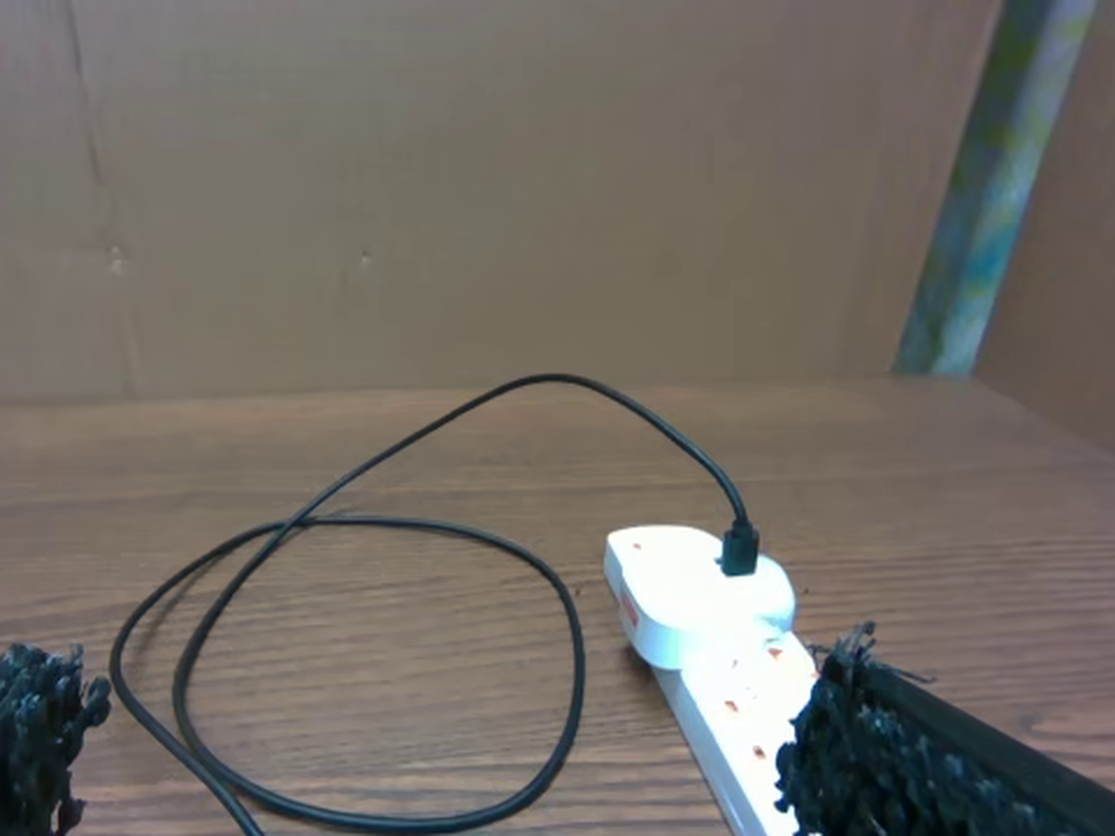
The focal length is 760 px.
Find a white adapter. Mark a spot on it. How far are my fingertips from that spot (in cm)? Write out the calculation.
Where the fingertips would meet: pixel (447, 691), depth ≈ 9.5 cm
White adapter: pixel (705, 618), depth ≈ 30.7 cm
Ahead = object depth - fingertip depth = 30.7 - 9.5 = 21.2 cm
Right of the fingertips ≈ 10.5 cm
Down from the fingertips ≈ 4.9 cm
Total distance = √(ahead² + right² + down²) = √(21.2² + 10.5² + 4.9²) = 24.2 cm
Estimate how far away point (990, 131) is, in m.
0.61
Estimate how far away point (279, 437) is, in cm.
56.0
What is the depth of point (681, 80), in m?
0.56
